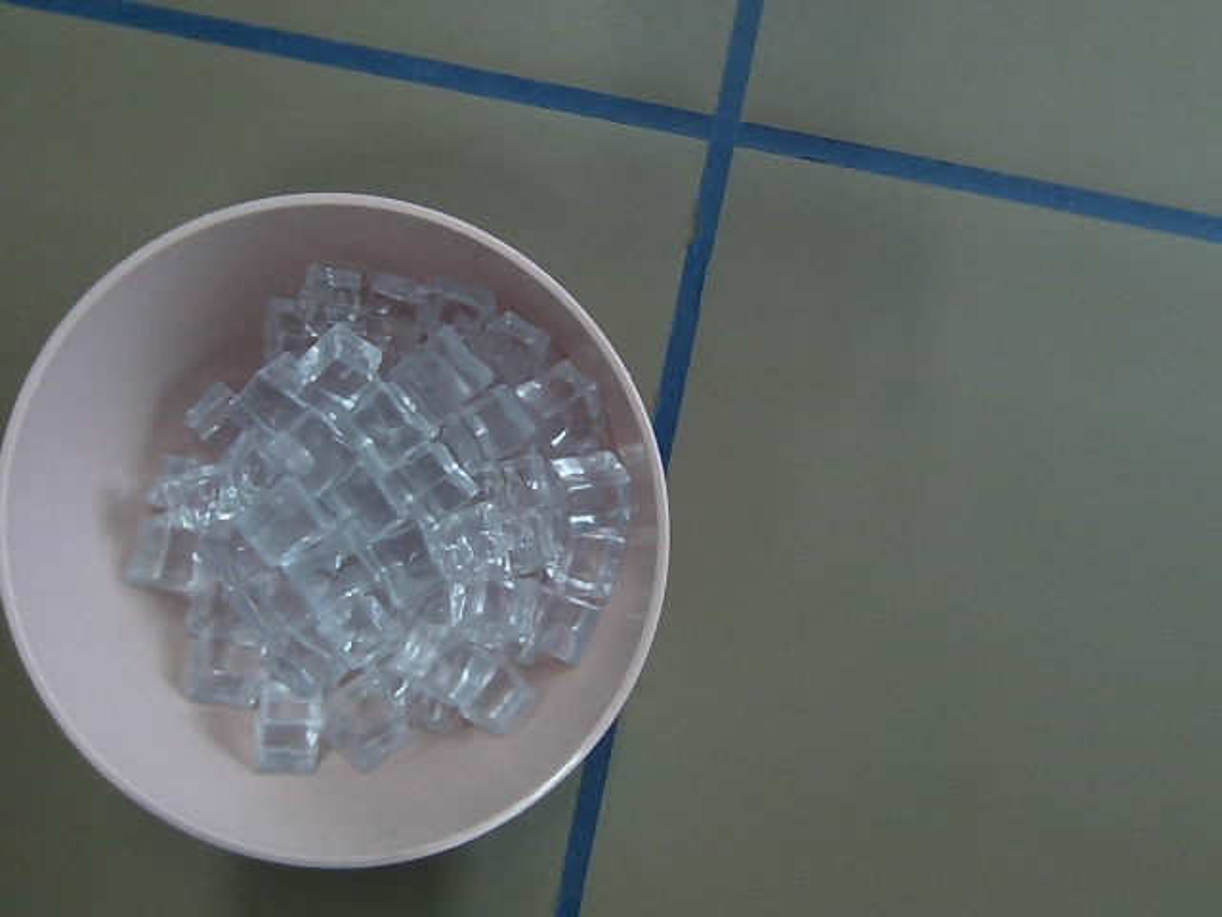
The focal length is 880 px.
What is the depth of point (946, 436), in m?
0.36
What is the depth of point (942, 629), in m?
0.36
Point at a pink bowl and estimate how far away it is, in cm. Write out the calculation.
Pixel: (172, 319)
Opposite edges: (334, 193), (334, 866)
Span in the image = 866 - 193 = 673 px
Actual span: about 20.1 cm
Distance = focal length * actual span / span in the image = 880 * 20.1 / 673 = 26.3 cm
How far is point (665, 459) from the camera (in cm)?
35.6
